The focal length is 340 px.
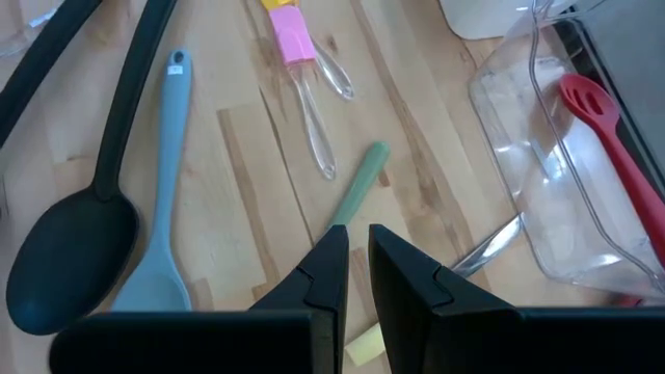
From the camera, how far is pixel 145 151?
0.28 meters

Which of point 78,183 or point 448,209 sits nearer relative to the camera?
point 78,183

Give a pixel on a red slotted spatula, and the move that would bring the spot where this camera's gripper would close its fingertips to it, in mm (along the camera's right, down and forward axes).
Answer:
(608, 140), offset (249, -59, 202)

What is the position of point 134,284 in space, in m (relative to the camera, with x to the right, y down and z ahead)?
(-0.140, 0.071, 0.240)

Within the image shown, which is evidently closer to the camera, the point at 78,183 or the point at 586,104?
the point at 78,183

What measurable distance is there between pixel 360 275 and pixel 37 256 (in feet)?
0.77

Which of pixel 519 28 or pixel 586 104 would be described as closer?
pixel 519 28

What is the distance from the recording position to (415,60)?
35.2 cm

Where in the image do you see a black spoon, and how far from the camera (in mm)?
[73, 249], 236 mm

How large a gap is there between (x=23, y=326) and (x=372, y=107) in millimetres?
308

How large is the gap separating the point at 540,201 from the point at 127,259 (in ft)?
1.23

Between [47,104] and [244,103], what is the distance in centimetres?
15.8

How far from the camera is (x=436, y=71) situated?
13.93 inches

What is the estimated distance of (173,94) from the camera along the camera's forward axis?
11.20 inches

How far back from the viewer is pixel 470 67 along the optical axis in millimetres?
364

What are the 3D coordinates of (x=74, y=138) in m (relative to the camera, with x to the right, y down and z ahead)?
(-0.208, -0.037, 0.272)

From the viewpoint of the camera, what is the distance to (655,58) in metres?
0.34

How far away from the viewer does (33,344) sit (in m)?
0.24

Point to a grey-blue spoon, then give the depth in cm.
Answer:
[167, 187], 26.8 cm

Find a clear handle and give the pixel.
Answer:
(297, 73)

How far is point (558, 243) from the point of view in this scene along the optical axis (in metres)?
0.33
